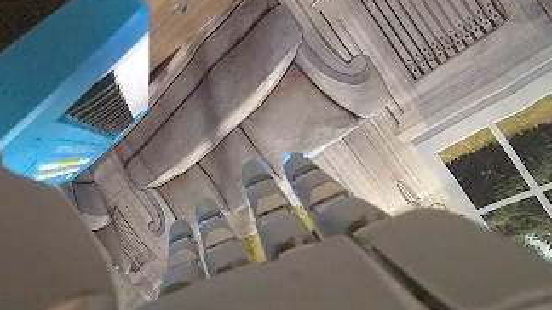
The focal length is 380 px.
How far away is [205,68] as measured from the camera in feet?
2.679

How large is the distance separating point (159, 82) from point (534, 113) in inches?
27.25

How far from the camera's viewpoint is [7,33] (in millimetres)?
223

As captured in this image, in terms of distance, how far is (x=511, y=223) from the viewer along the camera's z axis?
0.775m

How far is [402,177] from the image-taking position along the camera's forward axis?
801 millimetres

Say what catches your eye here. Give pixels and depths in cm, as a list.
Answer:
- keyboard (60,63): 15.5 cm

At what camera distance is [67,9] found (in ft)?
0.513

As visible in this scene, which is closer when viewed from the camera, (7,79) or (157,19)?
(7,79)

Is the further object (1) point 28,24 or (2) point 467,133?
(2) point 467,133

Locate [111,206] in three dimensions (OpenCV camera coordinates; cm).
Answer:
(-48.8, 14.2, 104.3)

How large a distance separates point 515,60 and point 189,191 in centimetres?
69.0

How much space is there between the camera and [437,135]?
2.472 ft

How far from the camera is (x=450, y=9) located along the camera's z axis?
2.242ft

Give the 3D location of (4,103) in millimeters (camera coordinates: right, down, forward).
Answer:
(-120, -22, 146)

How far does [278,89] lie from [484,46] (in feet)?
1.068

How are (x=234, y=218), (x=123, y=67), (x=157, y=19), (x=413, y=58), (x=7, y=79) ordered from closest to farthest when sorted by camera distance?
(x=7, y=79) < (x=123, y=67) < (x=157, y=19) < (x=413, y=58) < (x=234, y=218)

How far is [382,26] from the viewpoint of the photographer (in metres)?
0.713

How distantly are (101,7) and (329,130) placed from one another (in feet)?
2.174
